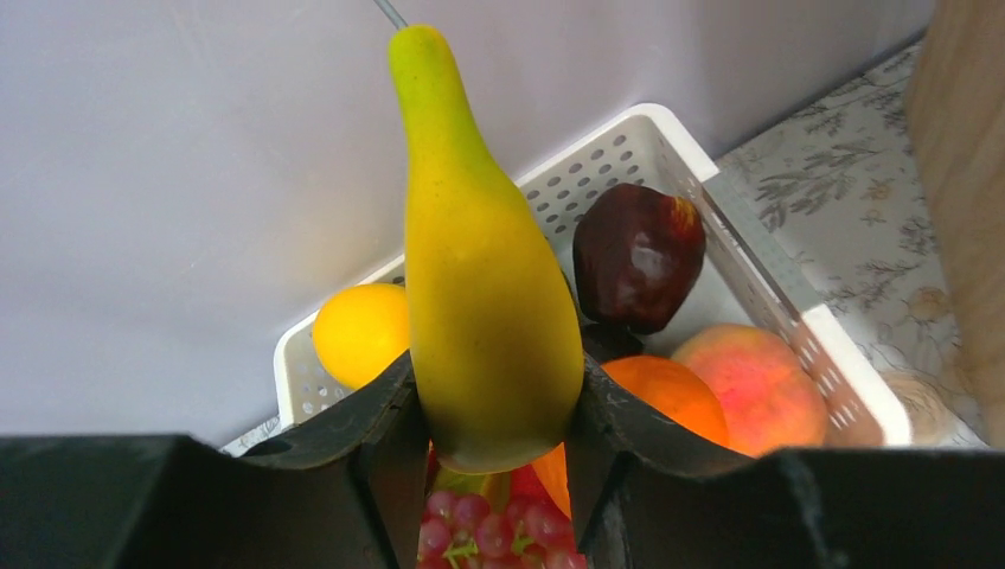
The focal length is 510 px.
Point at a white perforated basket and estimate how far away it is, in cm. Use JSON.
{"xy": [664, 132], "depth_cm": 27.4}
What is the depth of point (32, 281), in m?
0.24
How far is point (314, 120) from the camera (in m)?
0.22
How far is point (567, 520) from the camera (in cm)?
22.5
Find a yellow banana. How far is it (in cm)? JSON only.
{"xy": [480, 262], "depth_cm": 8.5}
